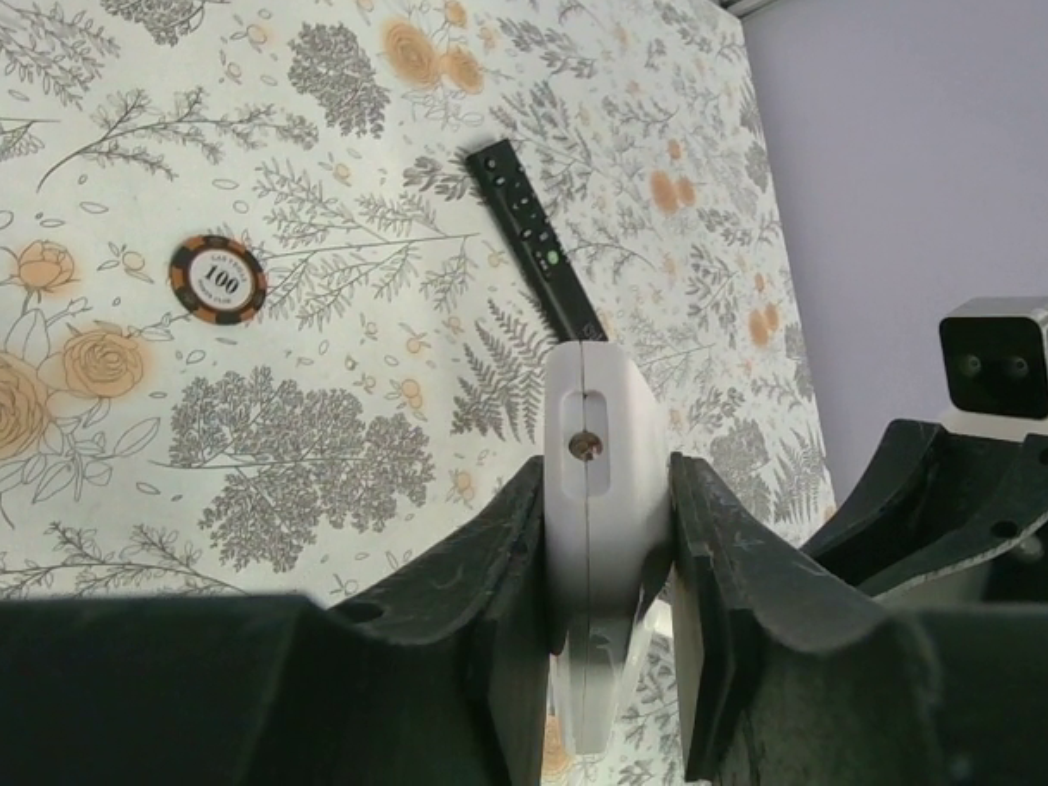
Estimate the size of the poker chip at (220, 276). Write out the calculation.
Actual span ≈ 3.7 cm
Edge pixels: (187, 310), (247, 250)
Span in the image = √((247 − 187)² + (310 − 250)²) = 85 px
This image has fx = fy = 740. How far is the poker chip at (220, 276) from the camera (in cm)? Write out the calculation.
Distance from the camera = focal length × actual span ÷ span in the image = 740 × 3.7 ÷ 85 = 32.2 cm
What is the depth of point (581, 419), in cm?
11.8
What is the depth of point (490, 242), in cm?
46.2
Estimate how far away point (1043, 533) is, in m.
0.23
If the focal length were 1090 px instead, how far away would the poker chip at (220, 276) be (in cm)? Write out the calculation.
Distance from the camera = focal length × actual span ÷ span in the image = 1090 × 3.7 ÷ 85 = 47.4 cm
